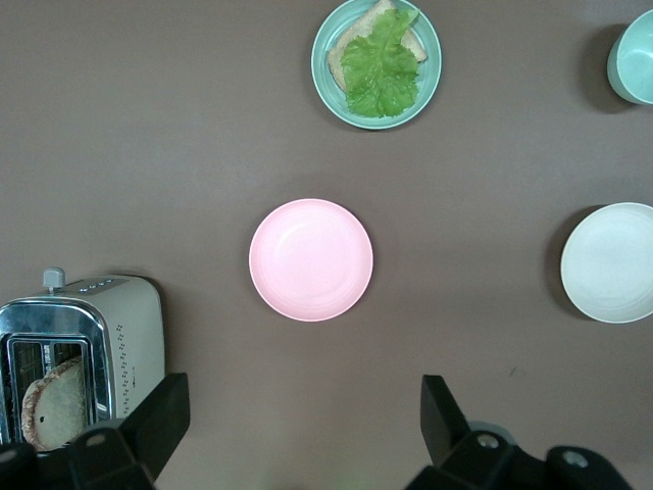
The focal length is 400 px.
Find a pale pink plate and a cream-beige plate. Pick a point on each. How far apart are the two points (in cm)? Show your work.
Pale pink plate: pixel (311, 260), depth ~ 65.3 cm
Cream-beige plate: pixel (611, 261), depth ~ 63.8 cm
Offset in the image plane ~ 48.9 cm
Depth offset = 65.3 - 63.8 = 1.5 cm
Straight-line distance = sqrt(offset in the image plane**2 + depth offset**2) = sqrt(48.9**2 + 1.5**2) = 48.9 cm
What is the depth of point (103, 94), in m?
0.630
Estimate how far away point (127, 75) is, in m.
0.627
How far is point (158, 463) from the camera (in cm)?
12.6
